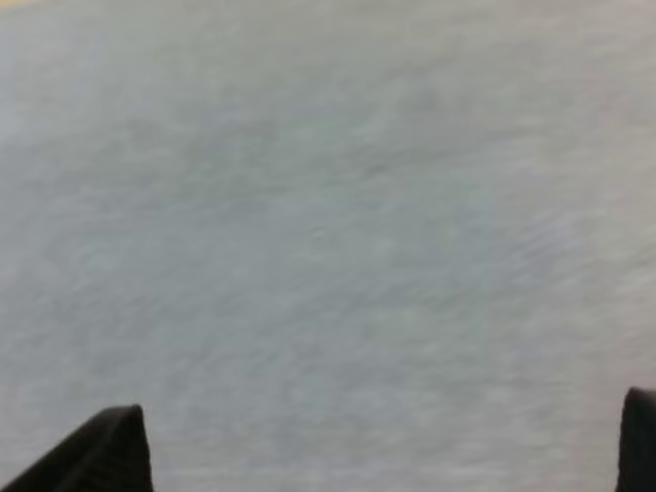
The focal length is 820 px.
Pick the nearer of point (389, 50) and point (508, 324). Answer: point (508, 324)
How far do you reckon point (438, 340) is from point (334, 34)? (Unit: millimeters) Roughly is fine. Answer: 228
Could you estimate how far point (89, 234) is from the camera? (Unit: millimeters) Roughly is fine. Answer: 536
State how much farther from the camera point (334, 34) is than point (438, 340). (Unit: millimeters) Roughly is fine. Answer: 121
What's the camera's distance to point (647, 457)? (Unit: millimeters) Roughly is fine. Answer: 102
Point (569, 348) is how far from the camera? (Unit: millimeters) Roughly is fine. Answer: 393
